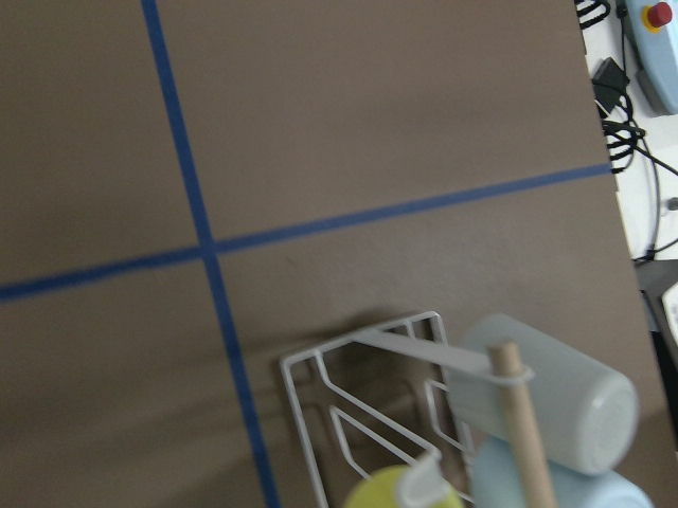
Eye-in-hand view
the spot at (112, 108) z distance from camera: 13.0 inches
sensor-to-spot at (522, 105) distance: 17.9 inches
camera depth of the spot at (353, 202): 15.3 inches
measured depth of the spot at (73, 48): 12.7 inches
